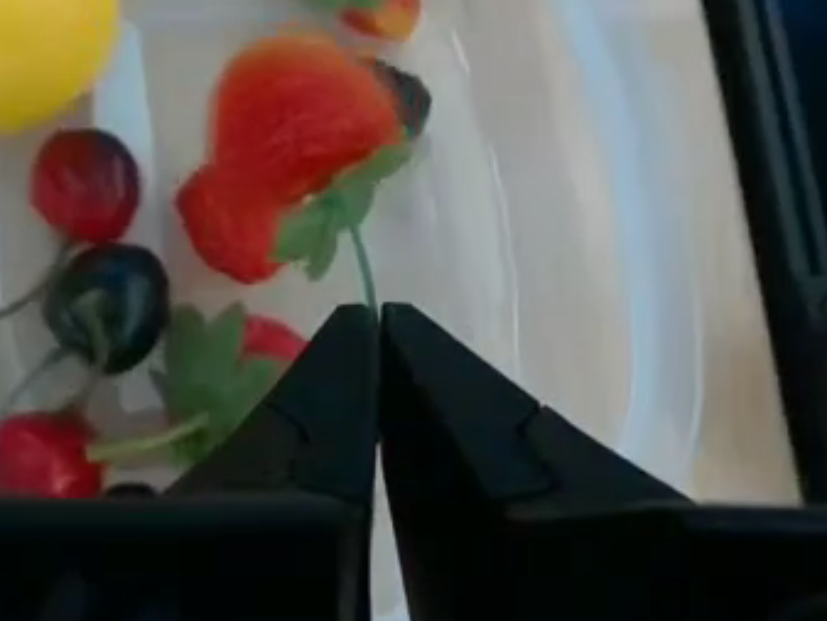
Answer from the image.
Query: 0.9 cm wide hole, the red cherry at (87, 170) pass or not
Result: no
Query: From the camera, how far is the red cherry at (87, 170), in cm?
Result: 15.2 cm
